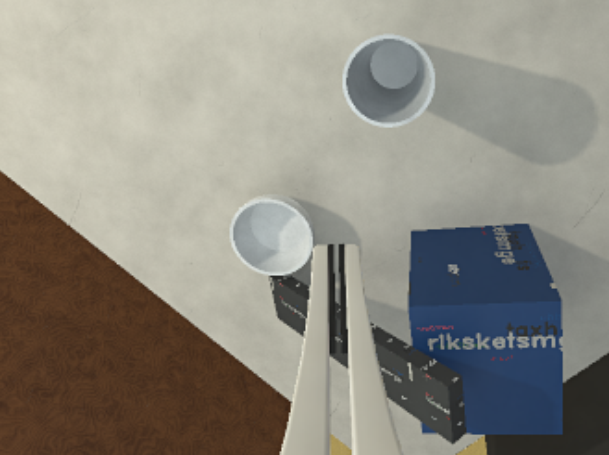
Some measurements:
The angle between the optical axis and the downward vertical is 28°.
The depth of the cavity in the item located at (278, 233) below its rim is 3 cm.
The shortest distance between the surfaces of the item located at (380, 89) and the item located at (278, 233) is 12 cm.
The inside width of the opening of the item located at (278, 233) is 7 cm.
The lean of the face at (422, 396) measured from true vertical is 47°.
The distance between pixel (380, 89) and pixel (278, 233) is 18 cm.
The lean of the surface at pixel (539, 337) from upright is 90°.
